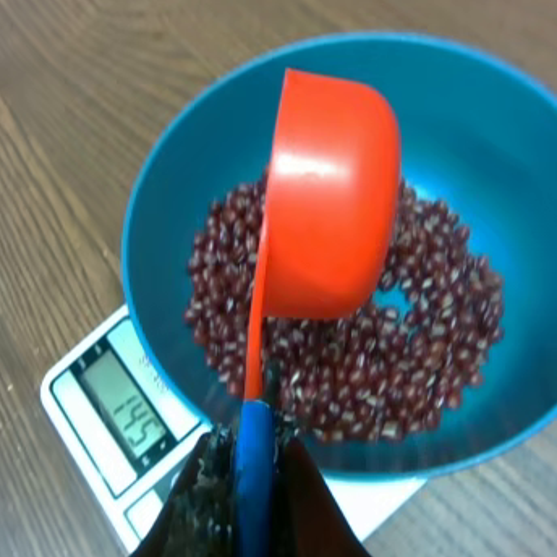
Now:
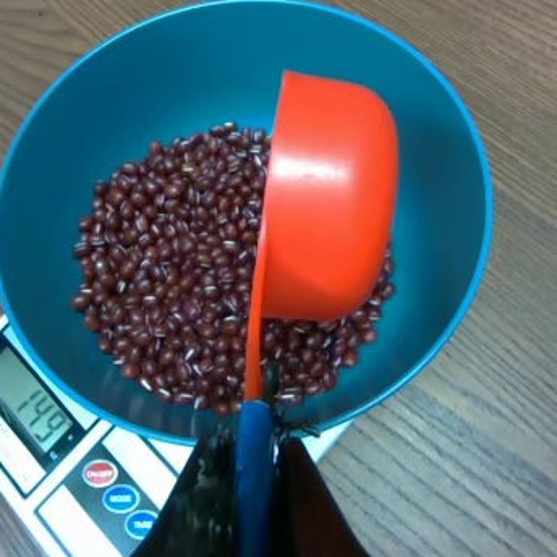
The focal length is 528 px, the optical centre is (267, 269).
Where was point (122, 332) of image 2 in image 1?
[228, 350]
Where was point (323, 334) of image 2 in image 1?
[427, 372]
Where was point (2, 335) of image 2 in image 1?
[105, 339]
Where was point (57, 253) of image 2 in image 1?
[172, 267]
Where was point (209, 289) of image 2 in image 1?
hidden
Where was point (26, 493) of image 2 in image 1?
[117, 494]
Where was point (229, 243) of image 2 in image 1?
hidden
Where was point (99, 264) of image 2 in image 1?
[210, 281]
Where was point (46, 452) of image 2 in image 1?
[138, 457]
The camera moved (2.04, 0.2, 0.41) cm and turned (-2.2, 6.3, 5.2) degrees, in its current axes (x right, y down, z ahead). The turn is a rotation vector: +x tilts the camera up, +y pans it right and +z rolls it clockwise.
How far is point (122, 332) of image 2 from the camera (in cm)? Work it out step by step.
Match in image 1: (228, 350)
Lens distortion: small
Without the rotation = (228, 350) rotated by (2.2, -6.3, -5.2) degrees = (176, 336)
Disparity in x = 176 - 122 = 54 px
Pixels from centre = 176 - 267 = -91 px
Depth = (focal length * move right - pixels from centre * move ahead) / disparity = (528 * 2.04 - (-91) * 0.41) / 54 = (1077.12 - (-37.31)) / 54 = 1114.43 / 54 = 20.6 cm
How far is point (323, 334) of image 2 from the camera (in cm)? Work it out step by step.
Match in image 1: (427, 372)
Lens distortion: small
Without the rotation = (427, 372) rotated by (2.2, -6.3, -5.2) degrees = (372, 337)
Disparity in x = 372 - 323 = 49 px
Pixels from centre = 372 - 267 = 105 px
Depth = (focal length * move right - pixels from centre * move ahead) / disparity = (528 * 2.04 - 105 * 0.41) / 49 = (1077.12 - 43.05) / 49 = 1034.07 / 49 = 21.1 cm
